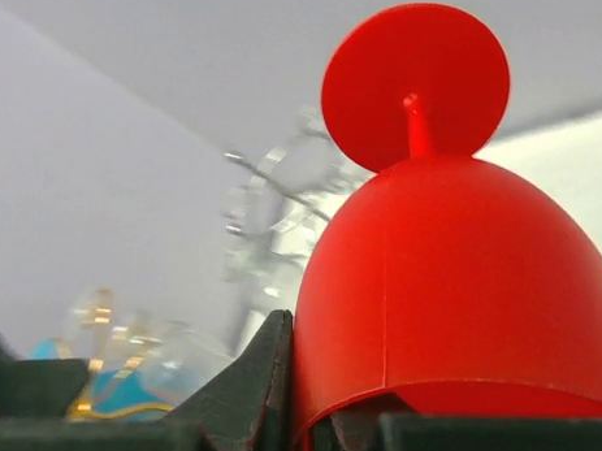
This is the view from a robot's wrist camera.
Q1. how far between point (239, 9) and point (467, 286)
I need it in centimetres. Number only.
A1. 68.2

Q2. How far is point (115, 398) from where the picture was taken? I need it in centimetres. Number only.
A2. 58.7

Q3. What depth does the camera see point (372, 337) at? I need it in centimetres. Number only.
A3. 9.6

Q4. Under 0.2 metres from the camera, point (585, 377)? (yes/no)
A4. yes

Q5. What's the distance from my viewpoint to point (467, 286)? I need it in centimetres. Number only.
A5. 10.0

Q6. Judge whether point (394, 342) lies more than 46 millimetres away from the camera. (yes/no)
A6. yes

